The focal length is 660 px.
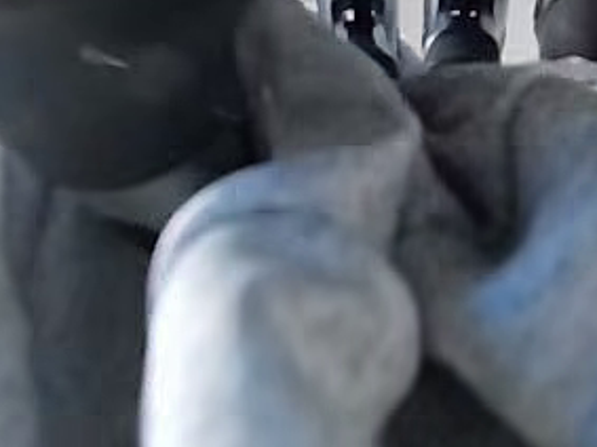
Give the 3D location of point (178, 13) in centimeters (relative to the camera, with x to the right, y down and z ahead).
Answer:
(-1.2, -2.1, 6.9)

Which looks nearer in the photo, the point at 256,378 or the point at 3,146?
the point at 256,378

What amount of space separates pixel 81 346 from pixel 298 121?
0.111 feet

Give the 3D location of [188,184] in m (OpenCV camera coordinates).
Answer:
(-0.013, -0.005, 0.084)

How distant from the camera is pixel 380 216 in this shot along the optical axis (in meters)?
0.07

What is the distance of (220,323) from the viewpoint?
0.200 feet

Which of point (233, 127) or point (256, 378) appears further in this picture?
point (233, 127)

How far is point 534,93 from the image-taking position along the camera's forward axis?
3.12 inches

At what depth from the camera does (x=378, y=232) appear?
72mm

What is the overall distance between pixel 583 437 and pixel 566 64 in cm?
5.8

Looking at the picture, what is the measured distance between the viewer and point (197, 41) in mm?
73

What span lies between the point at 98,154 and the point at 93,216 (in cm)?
1.0

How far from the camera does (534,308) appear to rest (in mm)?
68

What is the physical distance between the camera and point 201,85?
78mm

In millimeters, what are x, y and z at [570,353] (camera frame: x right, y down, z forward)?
(28, 13, 66)

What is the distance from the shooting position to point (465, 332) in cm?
7.0

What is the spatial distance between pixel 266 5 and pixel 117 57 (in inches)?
0.90

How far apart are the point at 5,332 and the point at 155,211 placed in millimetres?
20

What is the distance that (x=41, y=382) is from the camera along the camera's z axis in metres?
0.07
